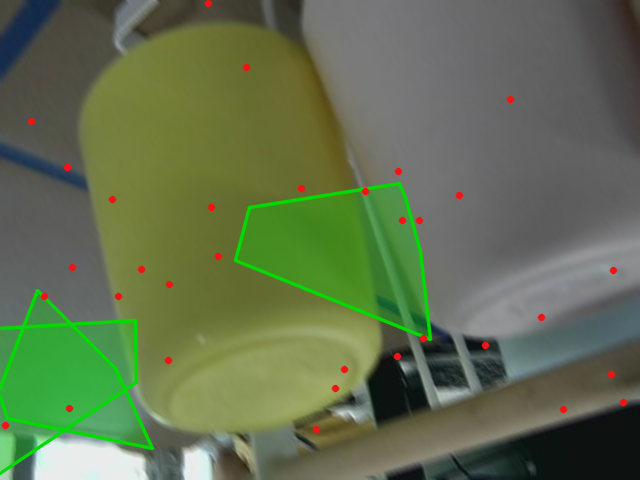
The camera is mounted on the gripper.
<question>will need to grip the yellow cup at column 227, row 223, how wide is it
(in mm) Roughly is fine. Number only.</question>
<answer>62</answer>
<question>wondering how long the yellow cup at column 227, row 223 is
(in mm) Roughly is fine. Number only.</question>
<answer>103</answer>
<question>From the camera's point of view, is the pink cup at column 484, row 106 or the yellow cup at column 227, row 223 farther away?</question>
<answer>yellow cup</answer>
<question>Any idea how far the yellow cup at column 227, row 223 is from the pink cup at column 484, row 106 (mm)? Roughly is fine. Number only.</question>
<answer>57</answer>
